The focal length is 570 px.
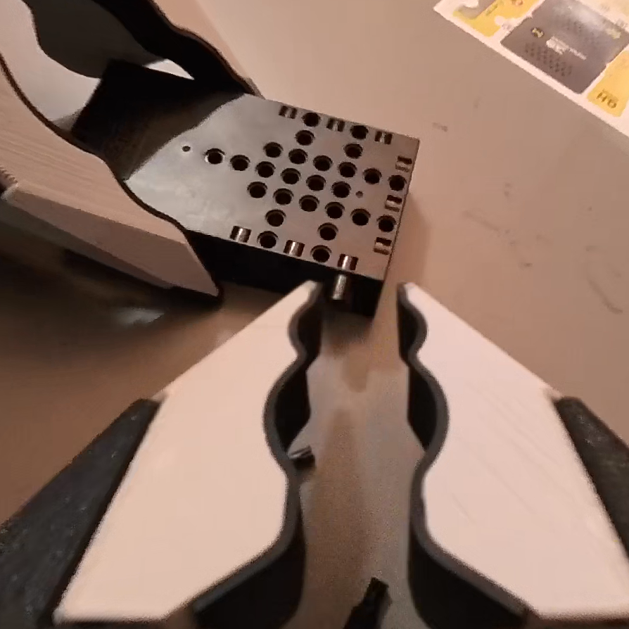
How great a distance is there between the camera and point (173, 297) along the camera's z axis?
0.614 ft

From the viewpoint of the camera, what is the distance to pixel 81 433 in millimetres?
168

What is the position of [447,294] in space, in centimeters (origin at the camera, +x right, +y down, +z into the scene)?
(4.6, -0.7, 19.0)

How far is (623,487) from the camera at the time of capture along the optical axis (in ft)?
0.244

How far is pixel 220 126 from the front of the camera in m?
0.187

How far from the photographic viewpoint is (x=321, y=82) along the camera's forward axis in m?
0.230

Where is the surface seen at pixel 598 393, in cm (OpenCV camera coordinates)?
(9.3, 2.5, 17.5)

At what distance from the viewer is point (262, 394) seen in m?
0.097

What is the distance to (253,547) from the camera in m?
0.070

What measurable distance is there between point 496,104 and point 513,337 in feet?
0.339

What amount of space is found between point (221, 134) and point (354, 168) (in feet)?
0.142

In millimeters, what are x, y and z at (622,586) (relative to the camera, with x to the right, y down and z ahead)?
(36, 32, 62)

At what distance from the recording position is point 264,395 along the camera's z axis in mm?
97

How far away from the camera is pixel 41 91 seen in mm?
224

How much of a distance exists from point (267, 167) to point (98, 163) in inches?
1.99
